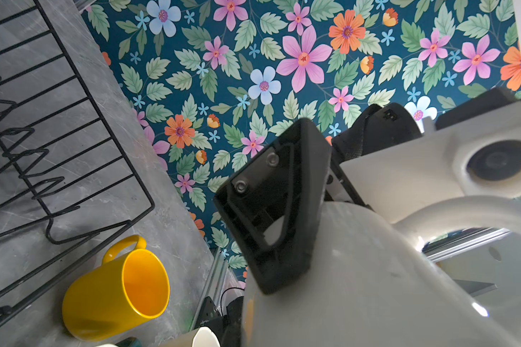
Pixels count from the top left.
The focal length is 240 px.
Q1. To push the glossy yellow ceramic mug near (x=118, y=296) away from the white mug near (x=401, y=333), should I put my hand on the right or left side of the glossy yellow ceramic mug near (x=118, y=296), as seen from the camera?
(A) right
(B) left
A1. (A) right

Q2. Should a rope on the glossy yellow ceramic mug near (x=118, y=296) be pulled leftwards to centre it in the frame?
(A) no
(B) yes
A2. (A) no

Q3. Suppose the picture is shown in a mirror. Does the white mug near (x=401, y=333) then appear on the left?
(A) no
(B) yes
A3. (B) yes

